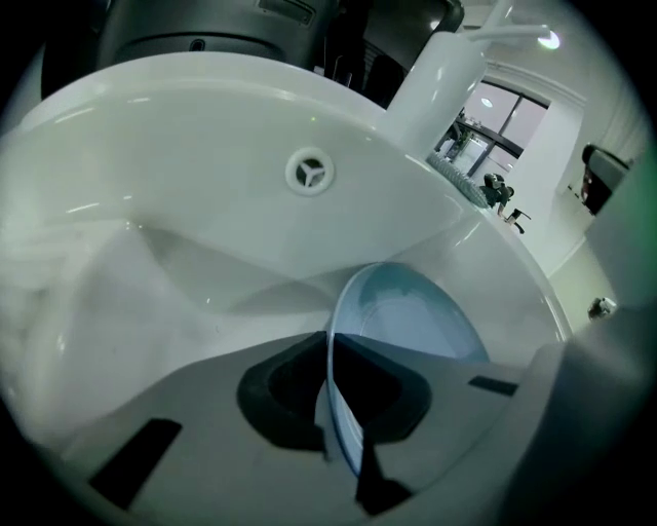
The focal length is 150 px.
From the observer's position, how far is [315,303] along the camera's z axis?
0.519ft

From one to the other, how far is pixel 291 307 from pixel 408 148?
0.184 metres

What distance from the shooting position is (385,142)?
0.347 feet

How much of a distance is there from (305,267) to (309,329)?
67 millimetres

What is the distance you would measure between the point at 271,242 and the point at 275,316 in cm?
7.7

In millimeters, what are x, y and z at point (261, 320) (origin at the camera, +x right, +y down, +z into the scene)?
(-63, 55, 132)

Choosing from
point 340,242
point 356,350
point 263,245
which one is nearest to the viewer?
point 356,350

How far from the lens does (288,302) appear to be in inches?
5.73

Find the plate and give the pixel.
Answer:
[412, 318]

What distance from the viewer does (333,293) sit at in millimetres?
160

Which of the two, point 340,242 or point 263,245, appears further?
point 340,242

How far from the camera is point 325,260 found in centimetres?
13.6

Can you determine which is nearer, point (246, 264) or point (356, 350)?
point (356, 350)

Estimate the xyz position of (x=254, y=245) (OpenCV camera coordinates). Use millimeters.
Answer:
(-52, -11, 102)

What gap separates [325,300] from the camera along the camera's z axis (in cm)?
16.2

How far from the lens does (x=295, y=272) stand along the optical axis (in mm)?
133

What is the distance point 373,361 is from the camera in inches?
2.62

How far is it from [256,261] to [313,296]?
0.226ft
